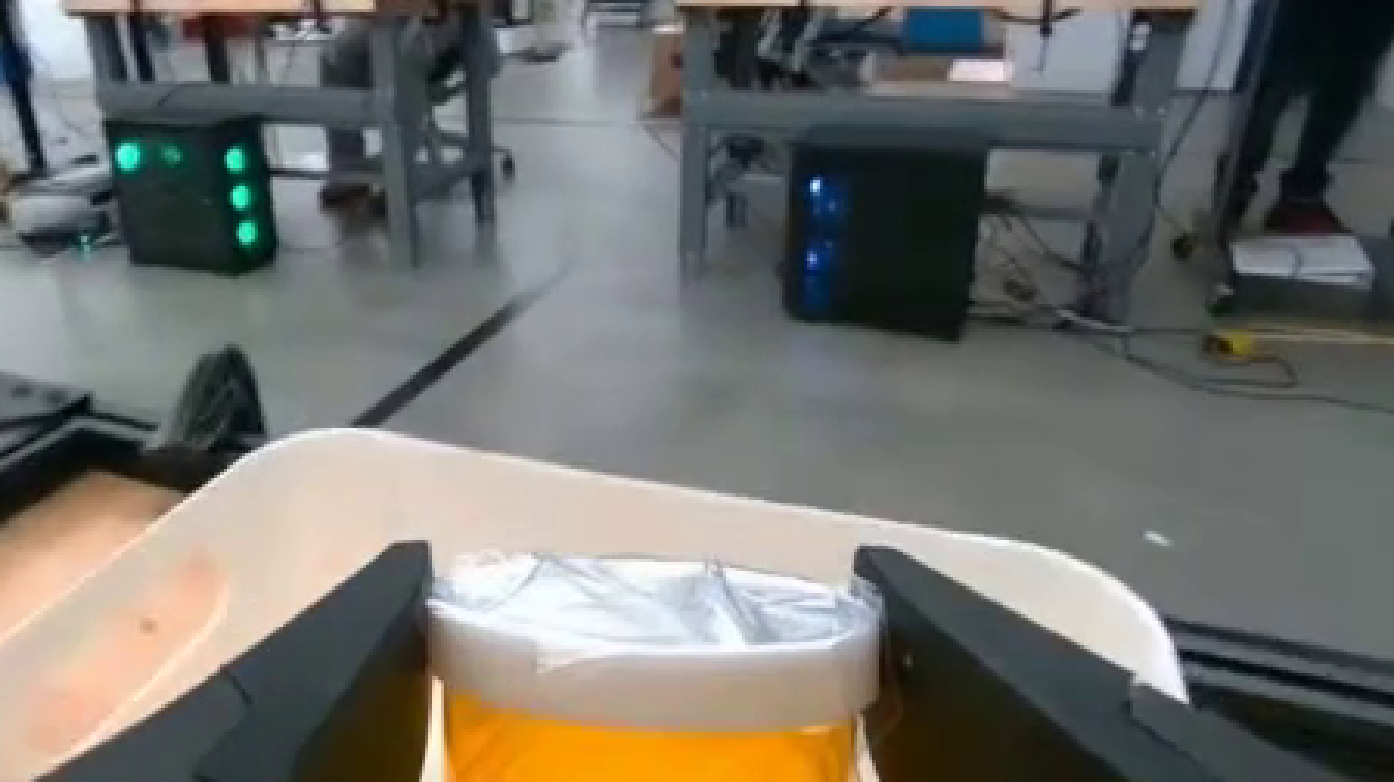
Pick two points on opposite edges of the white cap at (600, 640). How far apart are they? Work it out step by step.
Physical span ~ 4.1 cm
Endpoints: (429, 628), (878, 660)
Apparent span = sqrt((878 - 429)**2 + (660 - 628)**2) = 450 px
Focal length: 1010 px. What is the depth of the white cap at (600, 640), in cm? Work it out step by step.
Depth = focal length * physical span / apparent span = 1010 * 4.1 / 450 = 9.2 cm
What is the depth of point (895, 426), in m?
2.185
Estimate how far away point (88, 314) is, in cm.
279.8
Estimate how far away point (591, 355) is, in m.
2.545
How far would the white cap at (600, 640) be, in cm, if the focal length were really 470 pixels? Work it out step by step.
Depth = focal length * physical span / apparent span = 470 * 4.1 / 450 = 4.3 cm
